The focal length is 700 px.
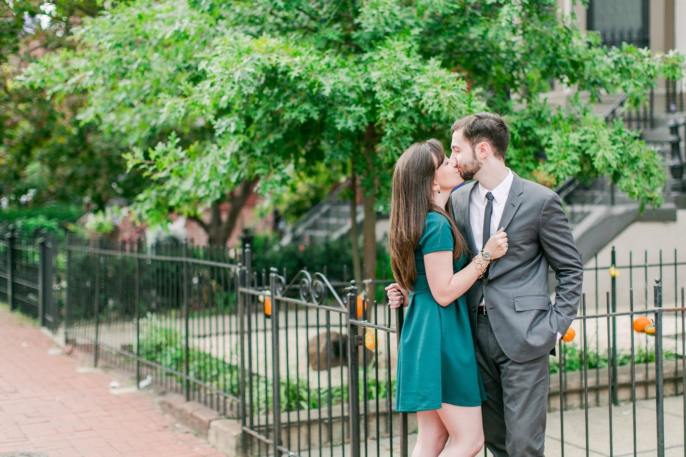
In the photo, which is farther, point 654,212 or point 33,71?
point 654,212

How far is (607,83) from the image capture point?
642cm

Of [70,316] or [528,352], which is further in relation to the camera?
[70,316]

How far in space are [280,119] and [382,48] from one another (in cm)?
129

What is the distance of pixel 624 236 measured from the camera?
32.3 feet

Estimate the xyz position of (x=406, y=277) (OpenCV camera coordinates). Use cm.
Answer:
(30, 23, 326)

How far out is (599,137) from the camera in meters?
5.84

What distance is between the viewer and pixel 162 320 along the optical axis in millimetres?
7752

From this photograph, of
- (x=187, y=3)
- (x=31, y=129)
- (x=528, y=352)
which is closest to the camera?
(x=528, y=352)

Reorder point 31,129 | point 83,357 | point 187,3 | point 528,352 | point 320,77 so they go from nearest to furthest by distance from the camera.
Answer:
point 528,352
point 320,77
point 187,3
point 83,357
point 31,129

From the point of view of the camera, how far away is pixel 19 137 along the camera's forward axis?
11.8 m

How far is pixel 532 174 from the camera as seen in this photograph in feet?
21.8

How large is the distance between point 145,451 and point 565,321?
375 cm

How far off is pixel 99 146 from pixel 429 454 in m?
9.87

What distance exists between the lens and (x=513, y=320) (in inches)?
122

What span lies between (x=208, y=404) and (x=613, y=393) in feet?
11.6

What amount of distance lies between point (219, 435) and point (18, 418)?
211 centimetres

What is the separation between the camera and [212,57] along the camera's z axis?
5.69 meters

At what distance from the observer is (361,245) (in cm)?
1397

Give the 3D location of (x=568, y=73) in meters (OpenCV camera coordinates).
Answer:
(2.08, -1.43, 6.49)

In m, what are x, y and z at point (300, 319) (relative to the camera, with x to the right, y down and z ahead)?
(-0.66, 1.42, 11.03)

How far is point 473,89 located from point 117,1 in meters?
4.11

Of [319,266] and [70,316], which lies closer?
[70,316]
